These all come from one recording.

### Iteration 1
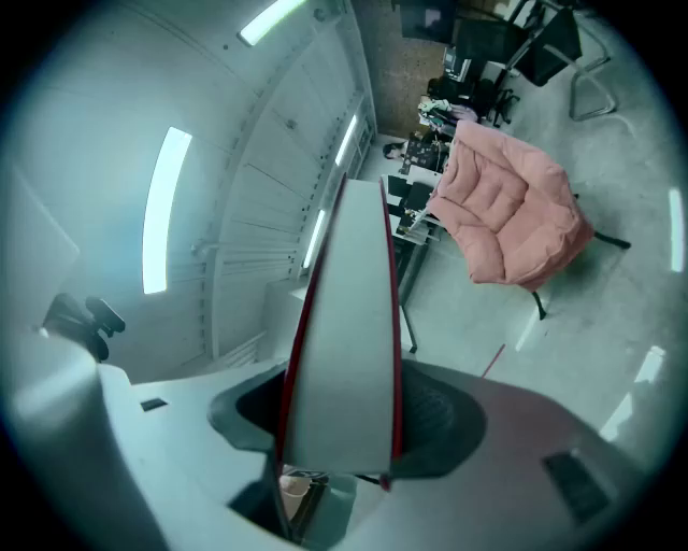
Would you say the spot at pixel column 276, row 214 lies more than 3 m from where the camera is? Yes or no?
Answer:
No
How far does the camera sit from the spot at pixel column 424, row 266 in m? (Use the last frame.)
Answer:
3.87

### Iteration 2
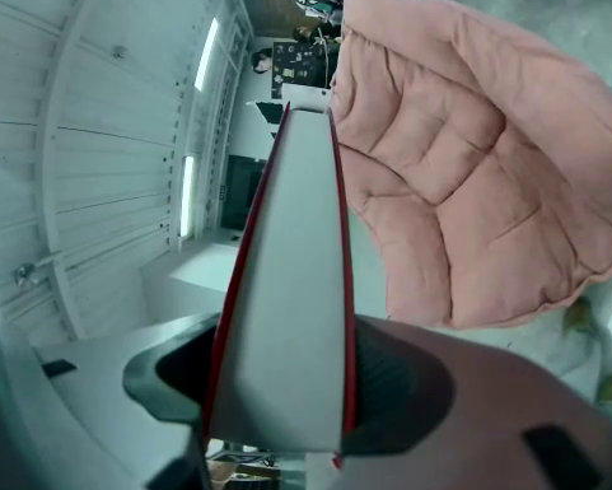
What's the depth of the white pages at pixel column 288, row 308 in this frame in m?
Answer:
0.08
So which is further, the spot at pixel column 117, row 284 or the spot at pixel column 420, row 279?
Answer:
spot at pixel column 117, row 284
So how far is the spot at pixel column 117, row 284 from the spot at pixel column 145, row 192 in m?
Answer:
1.16
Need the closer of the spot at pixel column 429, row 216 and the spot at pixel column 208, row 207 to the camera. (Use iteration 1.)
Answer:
spot at pixel column 208, row 207
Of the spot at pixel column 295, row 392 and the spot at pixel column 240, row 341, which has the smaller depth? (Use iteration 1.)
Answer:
spot at pixel column 295, row 392
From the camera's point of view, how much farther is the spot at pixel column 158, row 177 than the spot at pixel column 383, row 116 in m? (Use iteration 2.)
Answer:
1.54
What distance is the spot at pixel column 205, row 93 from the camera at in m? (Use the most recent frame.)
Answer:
2.26
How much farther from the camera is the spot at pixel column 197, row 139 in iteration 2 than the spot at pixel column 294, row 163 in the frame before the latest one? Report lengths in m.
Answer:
0.49
